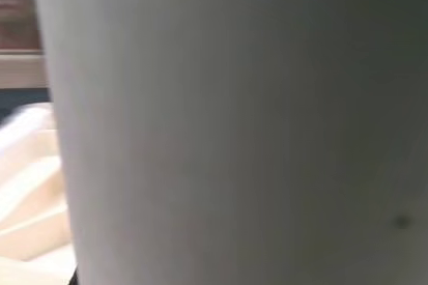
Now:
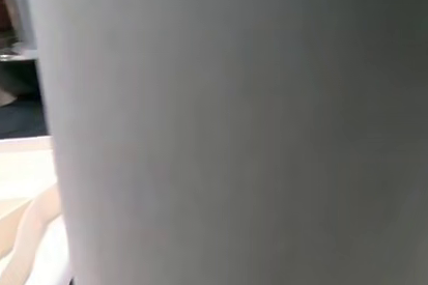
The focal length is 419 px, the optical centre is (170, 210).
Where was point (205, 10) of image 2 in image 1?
out of view
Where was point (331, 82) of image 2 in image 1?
out of view
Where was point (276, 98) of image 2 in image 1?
out of view
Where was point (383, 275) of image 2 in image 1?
out of view
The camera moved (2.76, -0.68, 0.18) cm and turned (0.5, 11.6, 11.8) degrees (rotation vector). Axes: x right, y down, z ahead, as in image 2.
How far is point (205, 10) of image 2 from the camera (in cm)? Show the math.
Match in image 1: out of view, so can't triangulate
Estimated depth ≈ 4.2 cm
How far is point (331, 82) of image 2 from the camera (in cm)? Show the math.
Match in image 1: out of view, so can't triangulate
Estimated depth ≈ 4.3 cm
